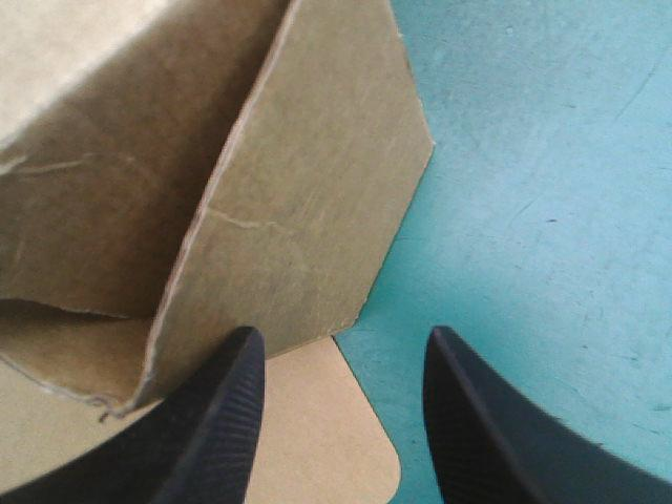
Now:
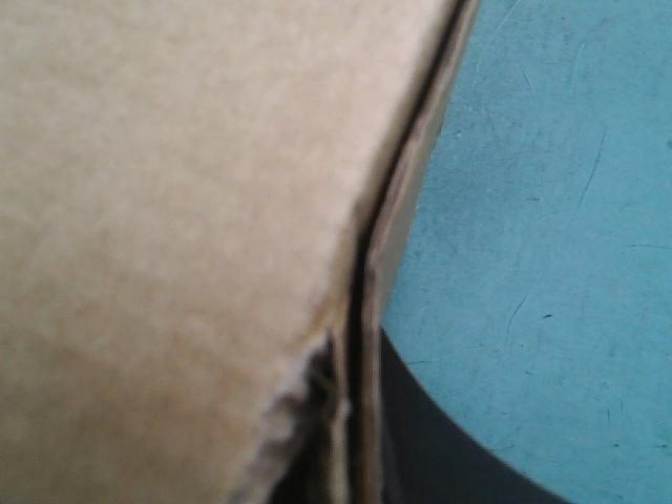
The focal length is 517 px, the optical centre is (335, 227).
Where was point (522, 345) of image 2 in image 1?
[519, 243]
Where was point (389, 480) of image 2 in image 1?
on the gripper
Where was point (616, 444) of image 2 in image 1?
[586, 346]
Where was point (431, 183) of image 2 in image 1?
[469, 77]
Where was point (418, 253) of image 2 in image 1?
[441, 143]
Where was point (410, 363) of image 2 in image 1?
[410, 240]
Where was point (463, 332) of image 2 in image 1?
[466, 221]
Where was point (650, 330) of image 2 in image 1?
[654, 251]
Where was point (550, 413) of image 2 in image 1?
[529, 306]
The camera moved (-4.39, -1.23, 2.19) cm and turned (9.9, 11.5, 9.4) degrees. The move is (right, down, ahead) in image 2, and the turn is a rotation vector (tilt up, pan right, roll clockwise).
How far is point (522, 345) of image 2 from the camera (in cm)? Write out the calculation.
Same point in image 1: (519, 243)
Lens distortion: small
Corrected for the turn = (519, 243) rotated by (-9.9, -11.5, -9.4) degrees = (418, 309)
Shift in x = 418 - 522 = -104 px
Pixels from centre = 418 - 335 = 83 px
Depth = (focal length * move right - pixels from centre * move ahead) / shift = (517 * (-4.39) - 83 * 2.19) / (-104) = (-2269.63 - 181.77) / (-104) = -2451.4 / (-104) = 23.6 cm
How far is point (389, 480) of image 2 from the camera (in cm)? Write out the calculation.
Same point in image 1: it moves with the camera, so can't triangulate
Depth by eye ~ 6.5 cm
